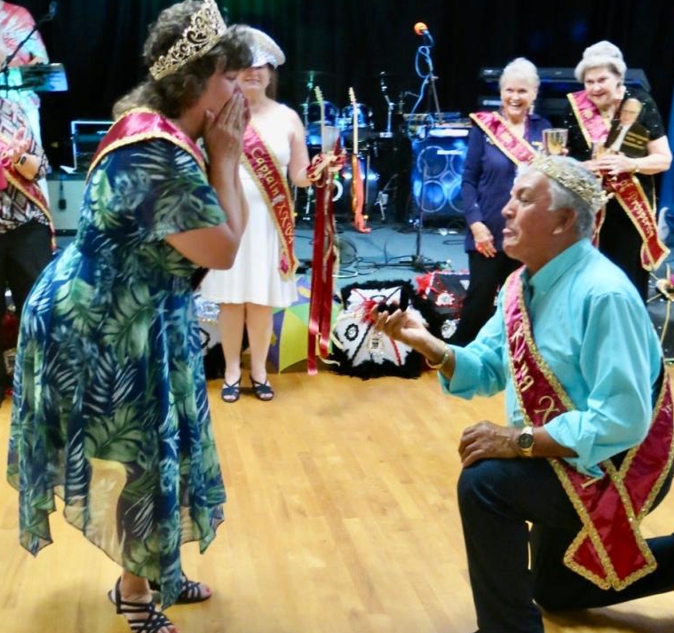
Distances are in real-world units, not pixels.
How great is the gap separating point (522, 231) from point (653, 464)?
0.58 m

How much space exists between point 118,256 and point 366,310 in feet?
7.53

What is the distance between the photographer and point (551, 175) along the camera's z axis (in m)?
1.89

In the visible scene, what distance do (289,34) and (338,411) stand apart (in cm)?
422

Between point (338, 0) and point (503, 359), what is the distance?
563cm

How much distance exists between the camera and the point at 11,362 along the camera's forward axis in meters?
3.88

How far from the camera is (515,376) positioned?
6.46 feet

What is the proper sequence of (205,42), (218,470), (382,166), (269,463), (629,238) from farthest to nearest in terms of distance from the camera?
(382,166)
(629,238)
(269,463)
(218,470)
(205,42)

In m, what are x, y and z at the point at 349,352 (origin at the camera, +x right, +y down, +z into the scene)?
(0.06, 0.16, 4.15)

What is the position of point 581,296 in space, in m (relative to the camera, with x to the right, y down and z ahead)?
(0.49, -0.04, 1.87)

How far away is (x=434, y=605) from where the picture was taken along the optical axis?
2.34 m

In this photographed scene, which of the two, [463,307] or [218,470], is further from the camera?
[463,307]

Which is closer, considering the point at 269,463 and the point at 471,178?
the point at 269,463

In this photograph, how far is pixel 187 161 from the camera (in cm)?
176

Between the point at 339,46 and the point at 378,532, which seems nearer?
the point at 378,532

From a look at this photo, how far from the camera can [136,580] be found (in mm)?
2175

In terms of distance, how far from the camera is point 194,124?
1832mm

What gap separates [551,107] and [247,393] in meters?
3.61

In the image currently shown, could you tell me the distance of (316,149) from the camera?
5928 mm

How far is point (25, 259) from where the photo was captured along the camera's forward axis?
3705mm

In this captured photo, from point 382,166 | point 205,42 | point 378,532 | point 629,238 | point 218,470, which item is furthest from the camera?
point 382,166

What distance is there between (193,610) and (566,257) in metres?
1.27

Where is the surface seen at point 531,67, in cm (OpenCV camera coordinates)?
(79, -101, 379)
